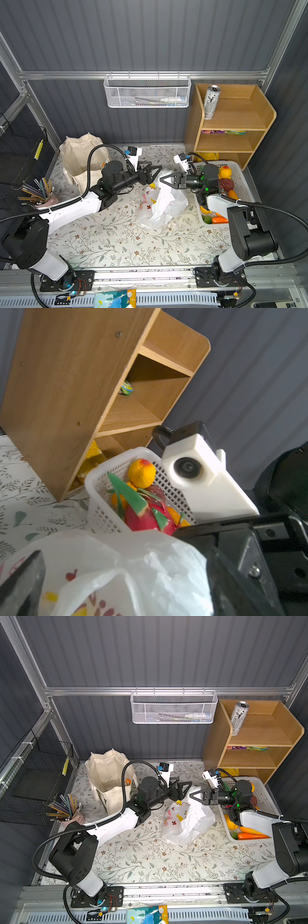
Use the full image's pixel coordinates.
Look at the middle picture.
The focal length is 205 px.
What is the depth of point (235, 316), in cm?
51.9
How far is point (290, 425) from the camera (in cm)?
49.1
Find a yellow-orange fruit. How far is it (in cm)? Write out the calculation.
Location: (142, 472)
Endpoints: (127, 475), (155, 472)
Size in the image = √((155 − 127)² + (475 − 472)²) = 28 px
True size ≈ 6.9 cm
Depth = focal length × true size / size in the image = 205 × 6.9 / 28 = 50.5 cm
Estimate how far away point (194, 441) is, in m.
0.148
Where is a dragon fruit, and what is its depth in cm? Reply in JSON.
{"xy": [142, 517], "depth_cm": 39.0}
